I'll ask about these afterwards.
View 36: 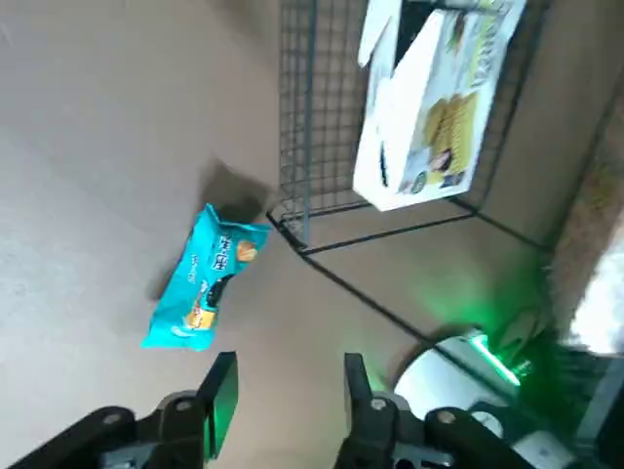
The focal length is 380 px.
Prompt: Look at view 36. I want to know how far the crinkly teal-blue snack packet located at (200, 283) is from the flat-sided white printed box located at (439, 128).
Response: roughly 20.0 cm

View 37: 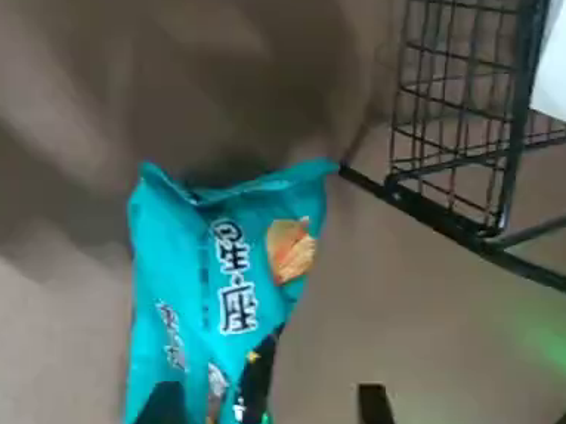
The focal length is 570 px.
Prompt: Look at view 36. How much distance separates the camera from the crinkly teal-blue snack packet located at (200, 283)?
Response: roughly 26.2 cm

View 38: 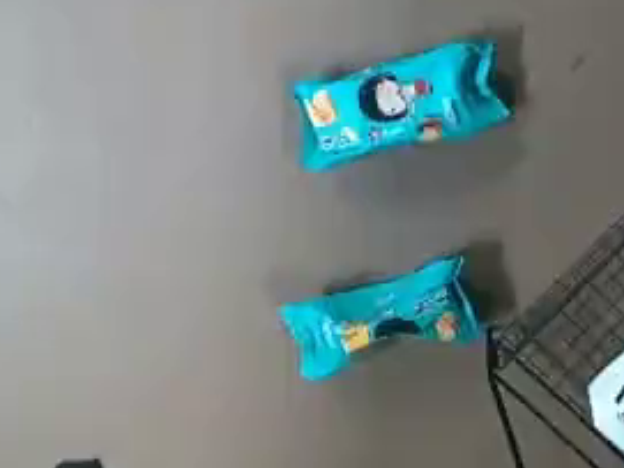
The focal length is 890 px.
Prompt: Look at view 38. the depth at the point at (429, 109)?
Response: roughly 51.2 cm

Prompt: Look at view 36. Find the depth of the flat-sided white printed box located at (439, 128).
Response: roughly 26.5 cm

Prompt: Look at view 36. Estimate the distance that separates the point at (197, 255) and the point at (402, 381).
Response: roughly 36.8 cm

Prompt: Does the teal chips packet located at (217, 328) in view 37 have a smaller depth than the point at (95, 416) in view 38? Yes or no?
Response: yes

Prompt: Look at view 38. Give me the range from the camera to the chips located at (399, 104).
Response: roughly 51.6 cm

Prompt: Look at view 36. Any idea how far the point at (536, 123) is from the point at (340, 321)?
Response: roughly 29.8 cm

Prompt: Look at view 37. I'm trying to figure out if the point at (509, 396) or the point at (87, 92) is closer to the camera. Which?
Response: the point at (87, 92)

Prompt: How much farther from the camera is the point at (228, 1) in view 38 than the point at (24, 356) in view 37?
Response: 39.3 cm

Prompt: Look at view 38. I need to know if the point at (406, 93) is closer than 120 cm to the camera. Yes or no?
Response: yes

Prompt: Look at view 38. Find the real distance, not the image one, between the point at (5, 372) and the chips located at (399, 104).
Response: roughly 34.4 cm

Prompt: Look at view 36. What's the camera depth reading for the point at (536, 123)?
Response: roughly 40.0 cm

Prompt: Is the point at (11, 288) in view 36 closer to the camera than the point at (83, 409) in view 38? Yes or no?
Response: yes

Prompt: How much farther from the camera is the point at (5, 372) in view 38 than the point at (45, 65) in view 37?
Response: 52.7 cm

